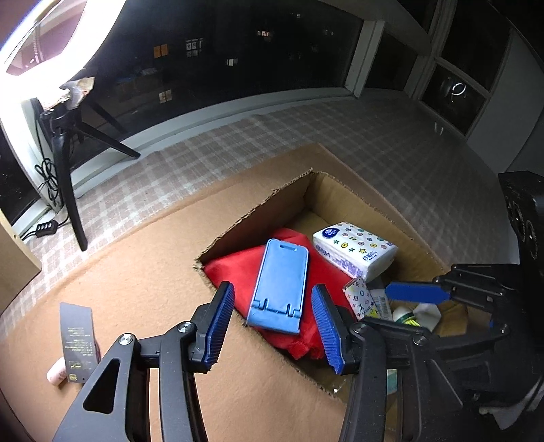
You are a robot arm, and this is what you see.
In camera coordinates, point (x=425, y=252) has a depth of 7.3 inches.
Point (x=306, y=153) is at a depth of 13.5 inches.
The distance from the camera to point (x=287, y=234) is 8.4 inches.
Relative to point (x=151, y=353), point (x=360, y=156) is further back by 12.2 inches.
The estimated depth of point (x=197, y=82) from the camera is 12.6 inches.
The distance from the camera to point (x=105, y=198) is 9.9 inches.
